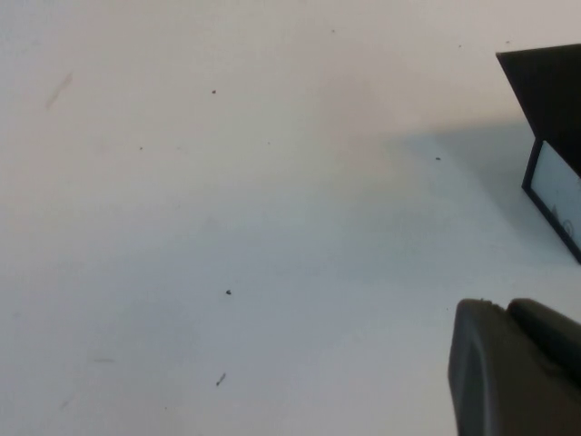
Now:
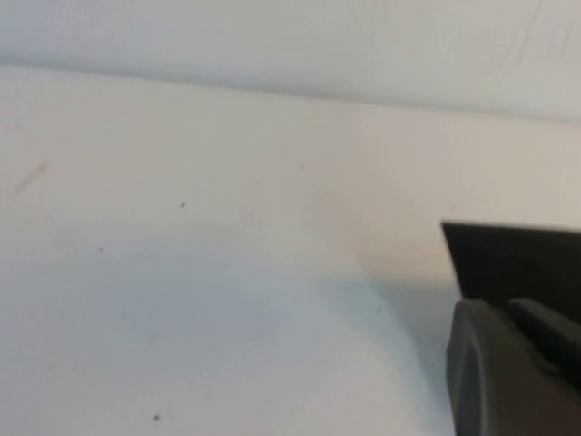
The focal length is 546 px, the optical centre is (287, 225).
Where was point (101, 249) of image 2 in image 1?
[138, 156]
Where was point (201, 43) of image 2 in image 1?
out of view
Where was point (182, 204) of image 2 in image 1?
[212, 99]
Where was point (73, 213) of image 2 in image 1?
[106, 124]
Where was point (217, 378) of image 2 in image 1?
[272, 264]
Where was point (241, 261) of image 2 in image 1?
[280, 147]
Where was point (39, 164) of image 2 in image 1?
[63, 82]
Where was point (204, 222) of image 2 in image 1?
[237, 113]
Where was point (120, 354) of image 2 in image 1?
[174, 254]
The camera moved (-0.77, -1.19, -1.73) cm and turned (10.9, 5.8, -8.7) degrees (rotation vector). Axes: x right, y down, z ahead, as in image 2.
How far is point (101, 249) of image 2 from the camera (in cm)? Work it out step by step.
In image 1: (138, 156)
Lens distortion: small
With the camera's turn undone = (138, 156) rotated by (-10.9, -5.8, 8.7) degrees = (83, 233)
Shift in x = 83 − 101 = -18 px
Pixels from centre = 83 − 287 = -204 px
Depth = (focal length × move right − pixels from centre × move ahead) ÷ shift = (546 × (-0.77) − (-204) × (-1.73)) ÷ (-18) = (-420.42 − 352.92) ÷ (-18) = -773.34 ÷ (-18) = 43.0 cm
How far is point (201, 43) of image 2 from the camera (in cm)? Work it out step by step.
In image 1: out of view, so can't triangulate
Estimated depth ≈ 65.1 cm
